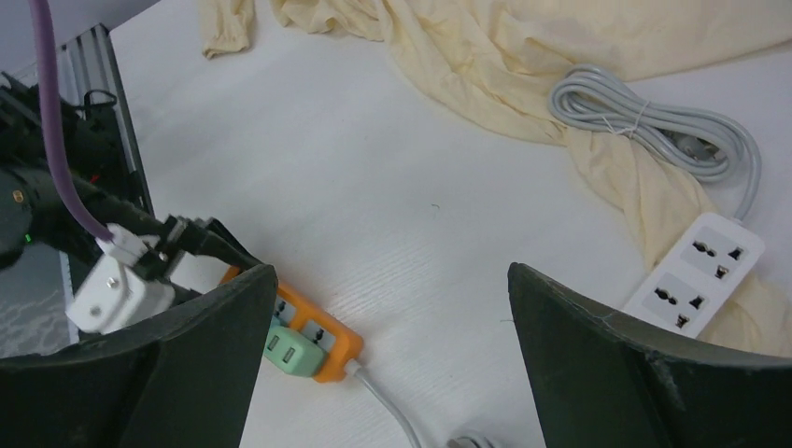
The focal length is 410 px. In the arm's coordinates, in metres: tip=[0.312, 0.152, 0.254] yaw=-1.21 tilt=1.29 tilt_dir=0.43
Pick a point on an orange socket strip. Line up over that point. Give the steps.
Orange socket strip: at (347, 347)
Spot straight below the gripper: (451, 344)
Error right in the image ≈ -0.087 m
Error up in the image ≈ -0.005 m
Image right, in the arm's axes = (cos(yaw), sin(yaw)) = (cos(-1.21), sin(-1.21)) = (0.353, -0.936)
Image up, in the arm's axes = (-sin(yaw), cos(yaw)) = (0.936, 0.353)
Move = error right · image right + error up · image up = -0.087 · (0.353, -0.936) + (-0.005) · (0.936, 0.353) = (-0.035, 0.080) m
Goal = tip + move = (0.312, 0.152) + (-0.035, 0.080) = (0.277, 0.232) m
Distance to move = √((-0.035)² + 0.080²) = 0.087 m
Lined up before moving (within 0.02 m)? 0.087 ≥ 0.02, so no
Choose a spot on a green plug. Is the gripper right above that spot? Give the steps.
Green plug: at (298, 357)
Spot straight below the gripper: (451, 344)
Error right in the image ≈ -0.120 m
Error up in the image ≈ -0.015 m
Image right, in the arm's axes = (cos(yaw), sin(yaw)) = (cos(-1.21), sin(-1.21)) = (0.353, -0.936)
Image up, in the arm's axes = (-sin(yaw), cos(yaw)) = (0.936, 0.353)
Move = error right · image right + error up · image up = -0.120 · (0.353, -0.936) + (-0.015) · (0.936, 0.353) = (-0.056, 0.107) m
Goal = tip + move = (0.312, 0.152) + (-0.056, 0.107) = (0.256, 0.259) m
Distance to move = √((-0.056)² + 0.107²) = 0.121 m
Lined up (within 0.02 m)? 0.121 ≥ 0.02, so no
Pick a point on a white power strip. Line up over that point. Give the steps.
White power strip: at (683, 293)
Spot straight below the gripper: (451, 344)
Error right in the image ≈ 0.183 m
Error up in the image ≈ 0.028 m
Image right, in the arm's axes = (cos(yaw), sin(yaw)) = (cos(-1.21), sin(-1.21)) = (0.353, -0.936)
Image up, in the arm's axes = (-sin(yaw), cos(yaw)) = (0.936, 0.353)
Move = error right · image right + error up · image up = 0.183 · (0.353, -0.936) + 0.028 · (0.936, 0.353) = (0.091, -0.161) m
Goal = tip + move = (0.312, 0.152) + (0.091, -0.161) = (0.403, -0.009) m
Distance to move = √(0.091² + (-0.161)²) = 0.185 m
Lined up before moving (within 0.02 m)? 0.185 ≥ 0.02, so no
